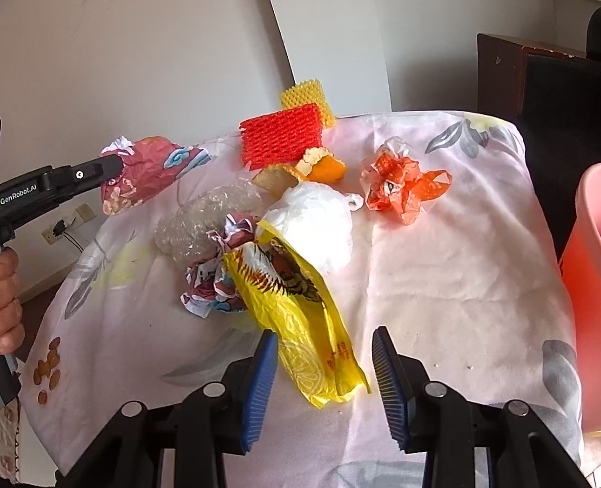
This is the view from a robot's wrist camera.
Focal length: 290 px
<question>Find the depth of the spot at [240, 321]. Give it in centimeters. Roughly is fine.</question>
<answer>Somewhere near 18cm.</answer>
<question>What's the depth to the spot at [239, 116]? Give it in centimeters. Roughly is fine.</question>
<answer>The camera is 89cm from the spot at [239, 116].</answer>
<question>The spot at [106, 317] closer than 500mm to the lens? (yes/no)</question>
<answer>Yes</answer>
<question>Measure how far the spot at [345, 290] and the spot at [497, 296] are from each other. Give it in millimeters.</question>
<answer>96mm or so.</answer>
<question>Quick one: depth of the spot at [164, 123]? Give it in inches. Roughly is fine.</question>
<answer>Roughly 34in from the viewpoint.</answer>
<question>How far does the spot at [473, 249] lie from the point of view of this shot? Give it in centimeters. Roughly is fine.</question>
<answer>17cm.</answer>
